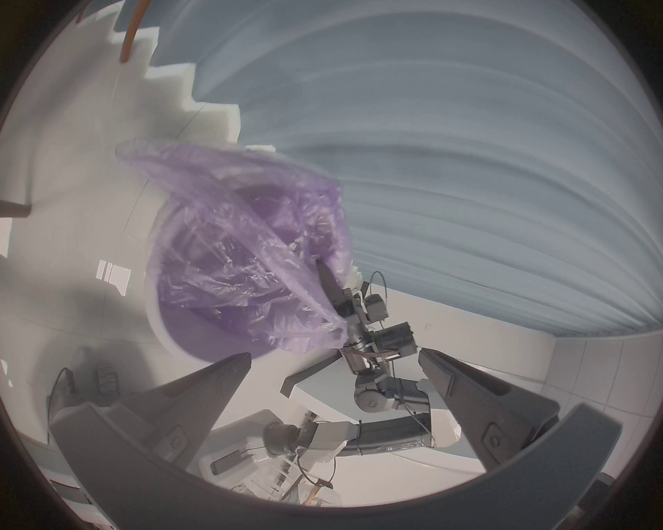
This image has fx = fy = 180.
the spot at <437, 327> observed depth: 184 centimetres
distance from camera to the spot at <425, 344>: 185 centimetres
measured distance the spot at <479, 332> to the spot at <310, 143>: 240 centimetres
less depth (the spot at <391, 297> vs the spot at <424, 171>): the spot at <424, 171>
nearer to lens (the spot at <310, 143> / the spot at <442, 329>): the spot at <310, 143>
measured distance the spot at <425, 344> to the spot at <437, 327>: 23 centimetres
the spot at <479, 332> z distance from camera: 162 centimetres
